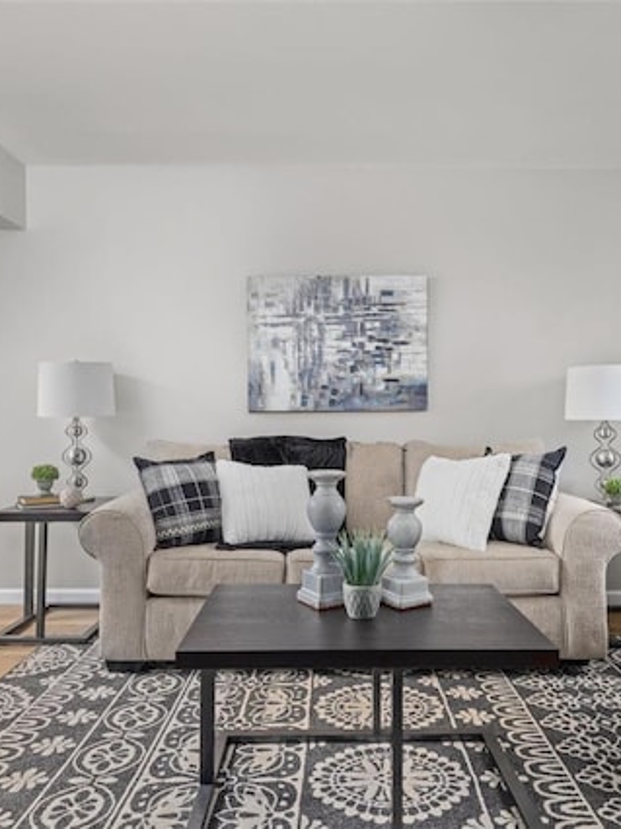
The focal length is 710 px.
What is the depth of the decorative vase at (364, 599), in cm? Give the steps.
Opposite edges: (342, 600), (381, 600)
Physical size ~ 11.1 cm
Size in the image = 381 - 342 = 39 px
Depth = focal length * physical size / size in the image = 710 * 11.1 / 39 = 202.1 cm
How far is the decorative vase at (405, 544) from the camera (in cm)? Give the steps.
Opposite edges: (402, 496), (407, 610)
Physical size ~ 34.2 cm
Size in the image = sqrt((407 - 402)**2 + (610 - 496)**2) = 114 px
Depth = focal length * physical size / size in the image = 710 * 34.2 / 114 = 213.0 cm
